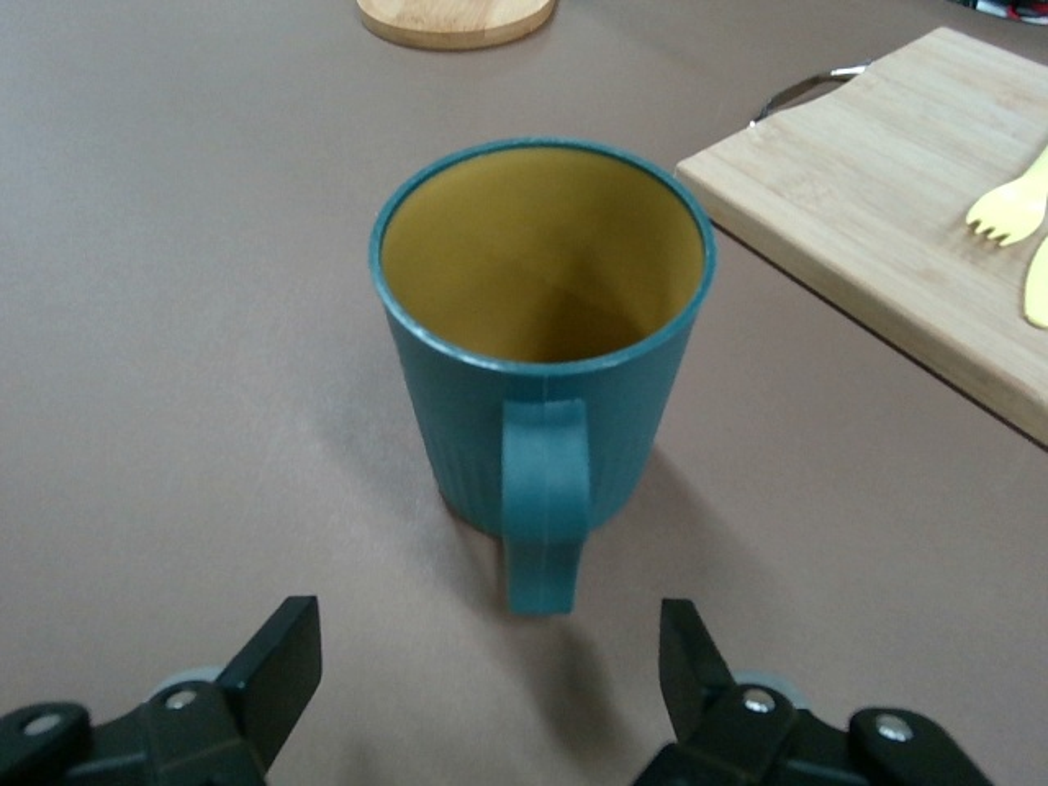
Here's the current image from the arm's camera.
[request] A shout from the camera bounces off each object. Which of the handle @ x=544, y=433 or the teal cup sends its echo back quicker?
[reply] the handle
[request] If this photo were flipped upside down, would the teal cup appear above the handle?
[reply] no
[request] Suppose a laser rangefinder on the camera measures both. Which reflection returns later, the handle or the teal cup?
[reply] the teal cup
